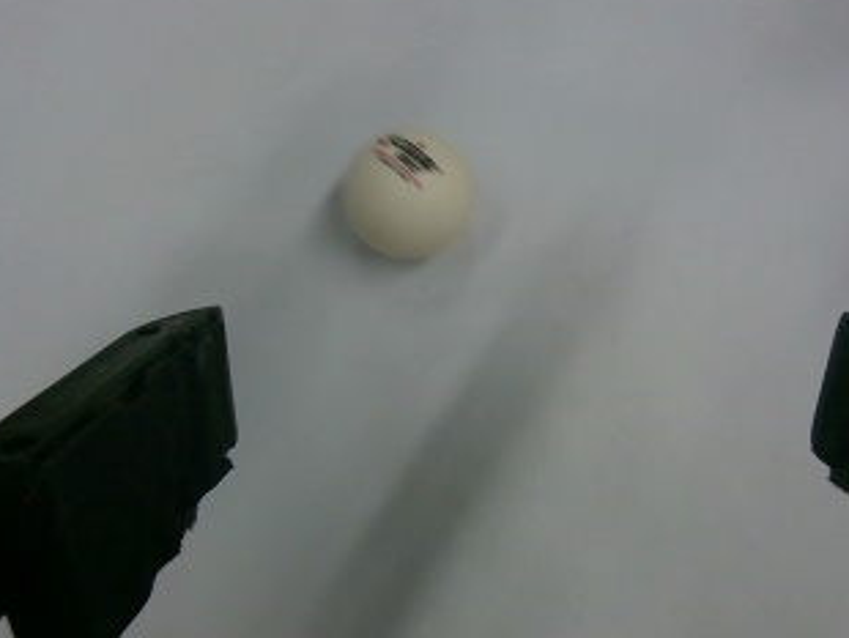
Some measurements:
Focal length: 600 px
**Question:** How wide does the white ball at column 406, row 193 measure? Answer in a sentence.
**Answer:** A grasp on the white ball at column 406, row 193 requires a jaw opening of about 3.8 centimetres.

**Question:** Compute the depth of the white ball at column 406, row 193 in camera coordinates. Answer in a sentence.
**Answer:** In camera coordinates, the white ball at column 406, row 193 has a depth of 16.7 centimetres.

